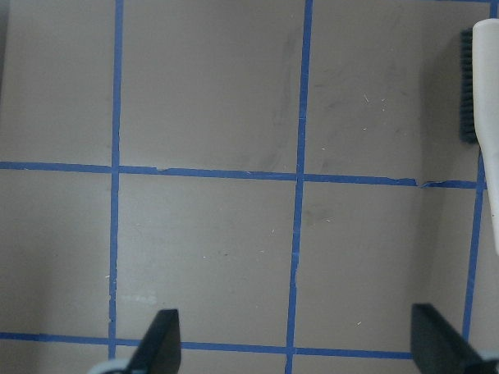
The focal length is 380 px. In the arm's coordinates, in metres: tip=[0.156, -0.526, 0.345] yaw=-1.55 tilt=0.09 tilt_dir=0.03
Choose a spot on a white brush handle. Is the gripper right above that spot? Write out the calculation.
White brush handle: at (489, 33)
Spot straight below the gripper: (276, 218)
Gap right in the image: about 0.250 m
Gap up in the image: about 0.216 m
Image right, in the arm's axes = (cos(yaw), sin(yaw)) = (cos(-1.55), sin(-1.55)) = (0.021, -1.000)
Image up, in the arm's axes = (-sin(yaw), cos(yaw)) = (1.000, 0.021)
Move = gap right * image right + gap up * image up = 0.250 * (0.021, -1.000) + 0.216 * (1.000, 0.021) = (0.221, -0.245) m
New position = tip + move = (0.156, -0.526) + (0.221, -0.245) = (0.377, -0.771) m
Length of the move = sqrt(0.221^2 + (-0.245)^2) = 0.330 m
Lined up (within 0.02 m)? 0.330 >= 0.02, so no
